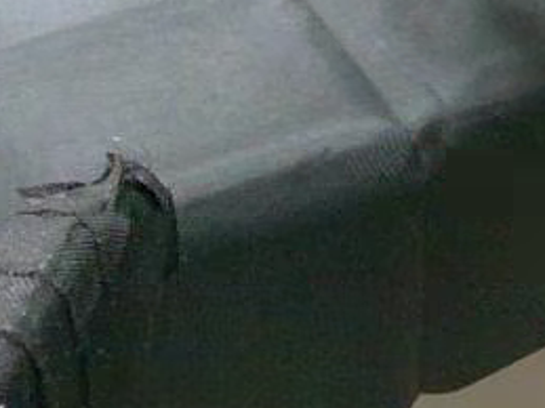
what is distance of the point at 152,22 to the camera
24.1 centimetres

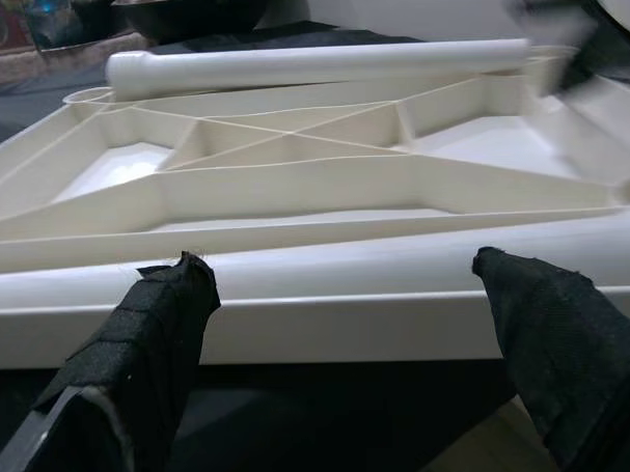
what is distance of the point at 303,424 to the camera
14.4 centimetres

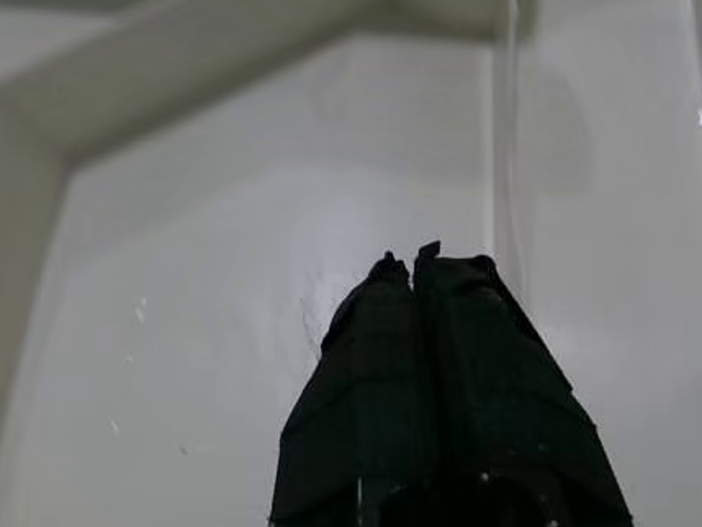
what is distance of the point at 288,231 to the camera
14.4 centimetres

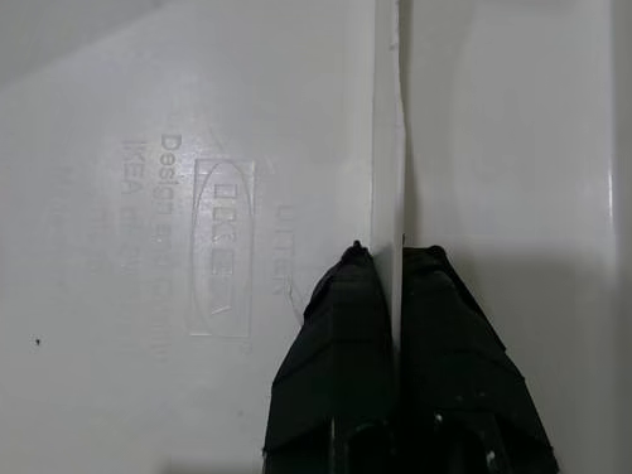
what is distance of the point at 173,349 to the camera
11.1 centimetres

